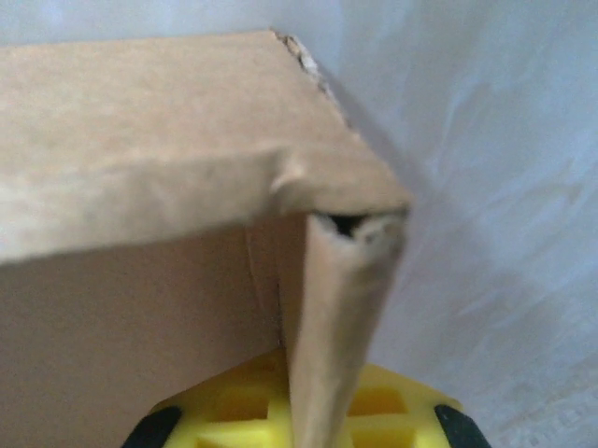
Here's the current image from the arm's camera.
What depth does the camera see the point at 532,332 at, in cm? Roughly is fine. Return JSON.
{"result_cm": 16}
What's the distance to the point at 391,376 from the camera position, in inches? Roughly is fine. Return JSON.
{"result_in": 3}
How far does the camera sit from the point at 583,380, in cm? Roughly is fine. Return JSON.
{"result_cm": 23}
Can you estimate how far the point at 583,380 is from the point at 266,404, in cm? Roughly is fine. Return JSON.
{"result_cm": 25}
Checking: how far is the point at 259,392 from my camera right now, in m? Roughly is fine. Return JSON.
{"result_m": 0.07}
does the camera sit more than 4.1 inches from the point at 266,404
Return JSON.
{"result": false}
